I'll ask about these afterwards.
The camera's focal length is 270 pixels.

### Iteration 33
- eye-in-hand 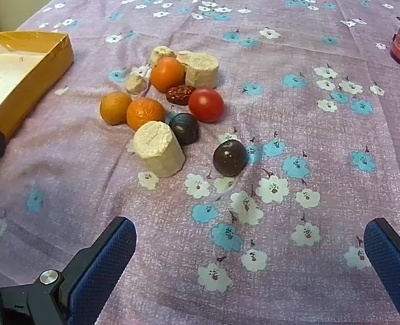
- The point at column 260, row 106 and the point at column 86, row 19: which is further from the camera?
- The point at column 86, row 19
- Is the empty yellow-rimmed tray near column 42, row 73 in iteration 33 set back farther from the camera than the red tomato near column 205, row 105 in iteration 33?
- Yes

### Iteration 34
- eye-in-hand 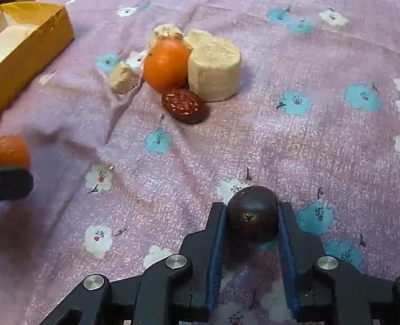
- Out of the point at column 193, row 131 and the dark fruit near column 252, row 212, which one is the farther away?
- The point at column 193, row 131
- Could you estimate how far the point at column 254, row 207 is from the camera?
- Around 11.4 cm
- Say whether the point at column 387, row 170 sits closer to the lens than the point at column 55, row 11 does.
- Yes
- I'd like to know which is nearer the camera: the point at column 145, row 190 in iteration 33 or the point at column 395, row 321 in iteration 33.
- The point at column 395, row 321 in iteration 33

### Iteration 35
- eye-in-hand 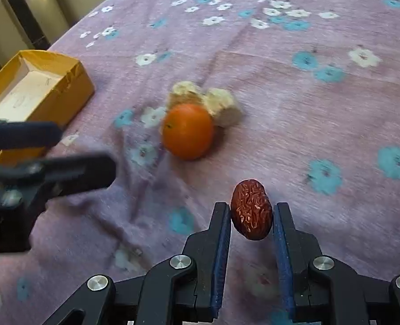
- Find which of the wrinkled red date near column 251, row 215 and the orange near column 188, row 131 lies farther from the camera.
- The orange
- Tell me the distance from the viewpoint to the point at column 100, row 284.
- Around 7.0 cm
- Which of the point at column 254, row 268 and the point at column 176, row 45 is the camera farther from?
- The point at column 176, row 45
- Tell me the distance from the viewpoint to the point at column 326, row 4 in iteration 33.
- Around 40.0 cm
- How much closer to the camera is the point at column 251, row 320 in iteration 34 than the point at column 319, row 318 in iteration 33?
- 3.6 cm
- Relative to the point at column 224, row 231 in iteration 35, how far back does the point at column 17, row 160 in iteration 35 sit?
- Around 12.0 cm
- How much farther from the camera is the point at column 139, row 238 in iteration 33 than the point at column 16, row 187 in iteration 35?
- 9.9 cm
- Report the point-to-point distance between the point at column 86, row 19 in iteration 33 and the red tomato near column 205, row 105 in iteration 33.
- Around 35.0 cm
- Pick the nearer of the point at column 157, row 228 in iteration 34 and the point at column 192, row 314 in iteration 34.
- The point at column 192, row 314 in iteration 34
